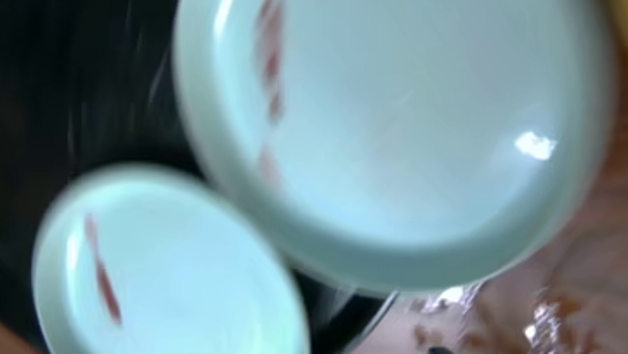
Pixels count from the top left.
**Question:** Where along the depth axis is point (476, 240), counting from the camera?
(A) 43.7 inches
(B) 21.8 inches
(C) 10.9 inches
(D) 5.4 inches
**Answer:** C

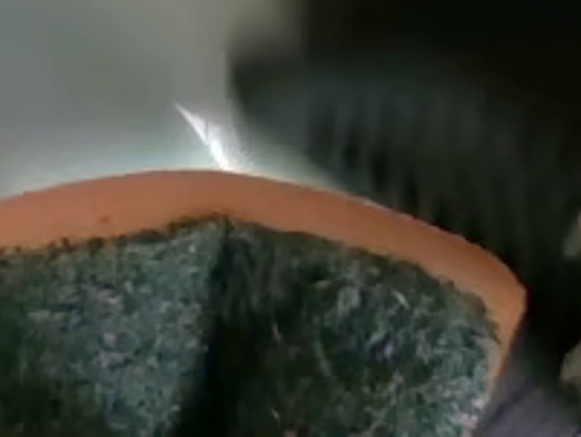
**Question:** Where along the depth axis is point (371, 316), counting from the camera?
(A) 13.8 inches
(B) 6.6 inches
(C) 28.9 inches
(D) 3.2 inches
**Answer:** D

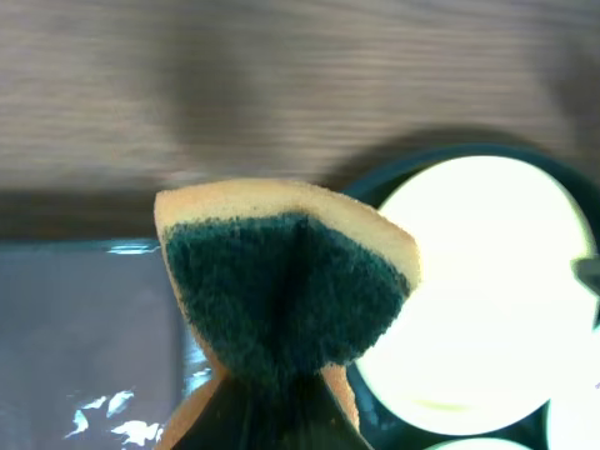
**Question:** Where along the depth axis is point (188, 388), counting from the camera?
(A) 3.4 inches
(B) 4.8 inches
(C) 9.8 inches
(D) 6.9 inches
**Answer:** C

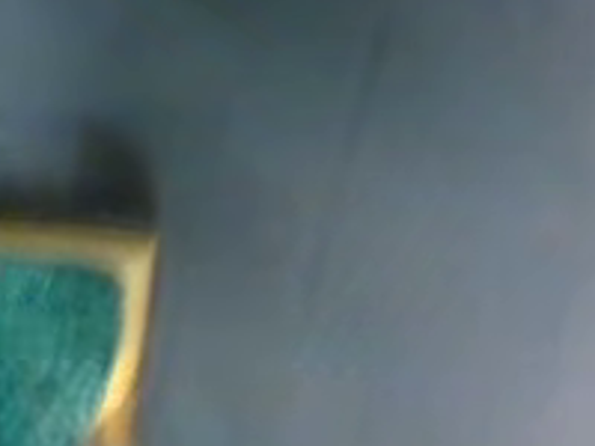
**Question:** Where along the depth axis is point (69, 426), counting from the camera?
(A) 27.5 inches
(B) 58.2 inches
(C) 13.0 inches
(D) 6.2 inches
**Answer:** D

